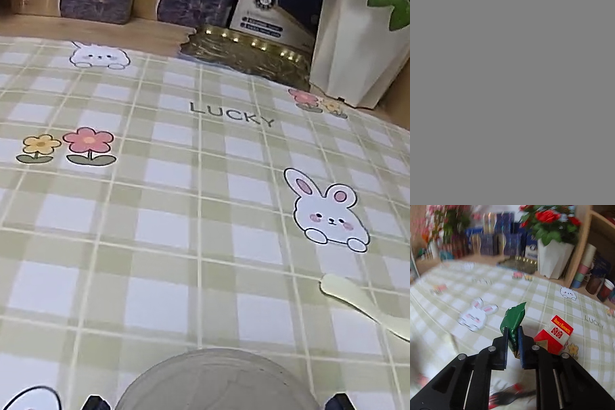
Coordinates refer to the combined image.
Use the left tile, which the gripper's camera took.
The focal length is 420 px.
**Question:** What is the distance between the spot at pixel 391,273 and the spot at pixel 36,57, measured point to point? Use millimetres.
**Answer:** approximately 435 millimetres

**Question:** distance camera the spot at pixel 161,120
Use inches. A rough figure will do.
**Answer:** approximately 15 inches

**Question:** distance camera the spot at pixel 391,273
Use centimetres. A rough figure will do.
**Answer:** approximately 31 centimetres

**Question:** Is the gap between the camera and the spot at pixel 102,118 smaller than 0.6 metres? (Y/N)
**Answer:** Y

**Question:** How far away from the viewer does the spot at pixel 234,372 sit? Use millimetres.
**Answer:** approximately 131 millimetres

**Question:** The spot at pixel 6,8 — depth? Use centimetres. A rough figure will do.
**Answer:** approximately 66 centimetres

